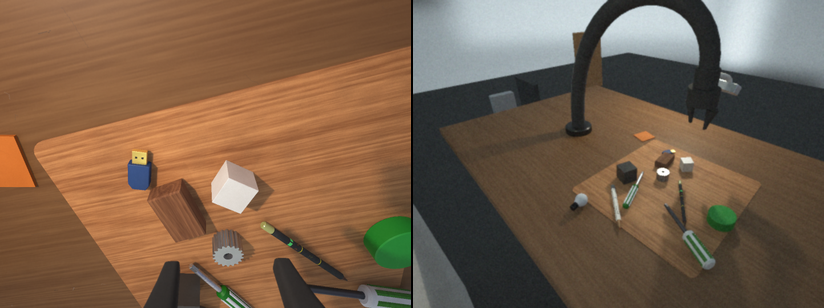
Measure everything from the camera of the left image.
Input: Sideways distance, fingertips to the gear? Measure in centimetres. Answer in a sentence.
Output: Relative to the jaws, the side-to-side position of the gear is 1.4 centimetres to the right.
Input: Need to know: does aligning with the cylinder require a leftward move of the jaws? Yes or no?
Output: no
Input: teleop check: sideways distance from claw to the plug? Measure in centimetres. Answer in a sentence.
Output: The left/right displacement of the plug relative to the tool tip is 6.2 centimetres to the left.
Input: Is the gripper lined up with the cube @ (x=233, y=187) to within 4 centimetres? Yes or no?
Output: yes
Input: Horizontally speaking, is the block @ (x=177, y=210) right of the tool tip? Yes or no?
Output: no
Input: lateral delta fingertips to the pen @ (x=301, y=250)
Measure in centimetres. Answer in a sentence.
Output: Centering the tool tip on the pen @ (x=301, y=250) calls for a sideways translation of 9.5 centimetres to the right.
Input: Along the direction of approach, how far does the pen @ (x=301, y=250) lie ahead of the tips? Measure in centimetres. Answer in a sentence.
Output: The along-axis distance from the fingertips to the pen @ (x=301, y=250) works out to 10.1 centimetres.
